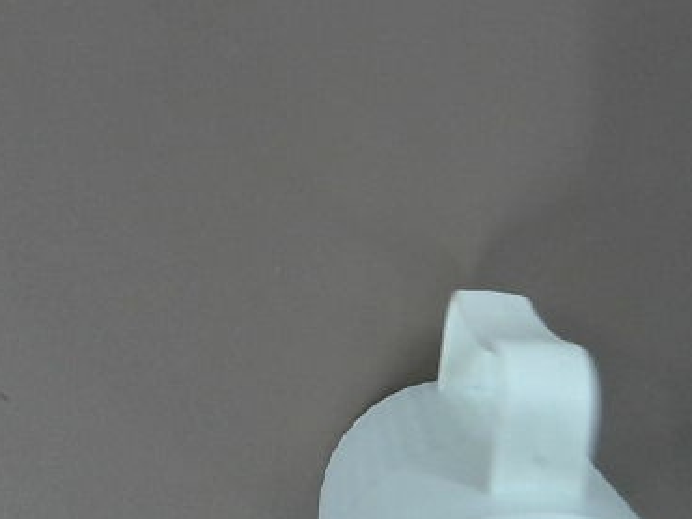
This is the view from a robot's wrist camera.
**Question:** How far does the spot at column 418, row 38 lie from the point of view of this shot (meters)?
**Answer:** The camera is 0.229 m from the spot at column 418, row 38.

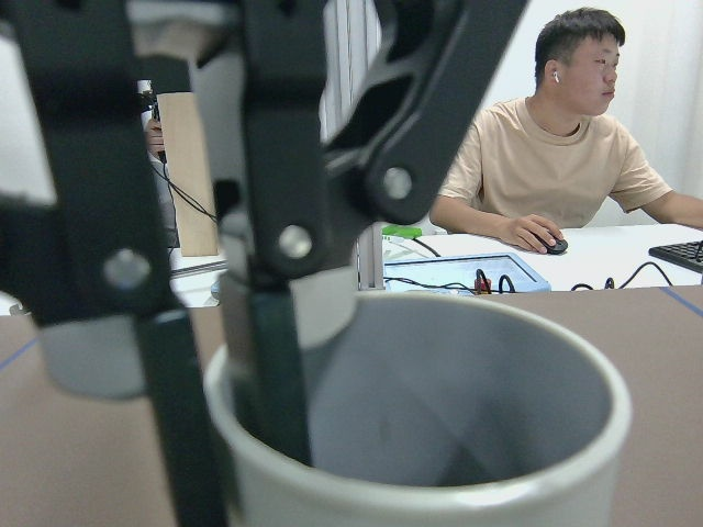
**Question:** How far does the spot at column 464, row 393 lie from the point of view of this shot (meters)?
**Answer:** The camera is 0.143 m from the spot at column 464, row 393.

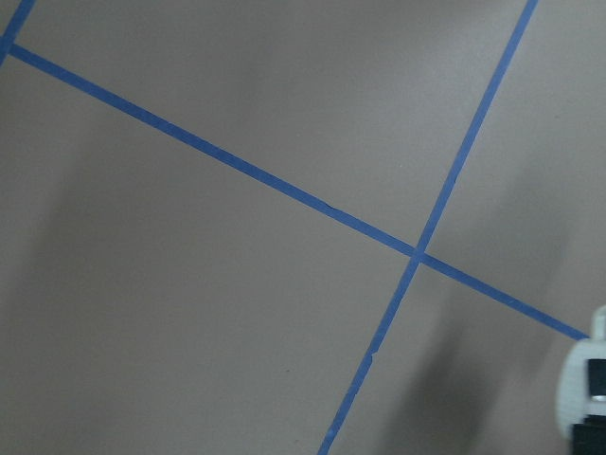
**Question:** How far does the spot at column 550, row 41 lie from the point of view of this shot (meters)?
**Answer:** The camera is 0.434 m from the spot at column 550, row 41.

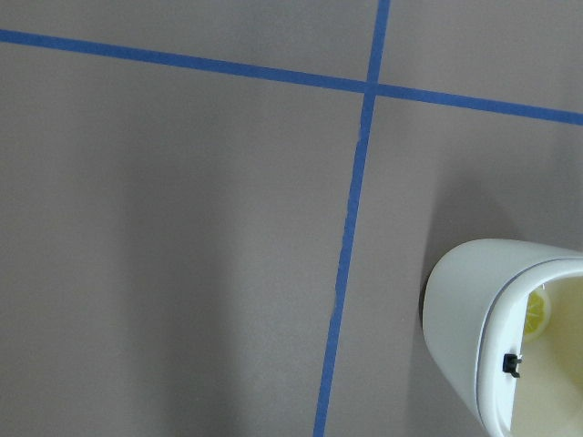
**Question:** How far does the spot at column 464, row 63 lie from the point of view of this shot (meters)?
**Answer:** The camera is 0.363 m from the spot at column 464, row 63.

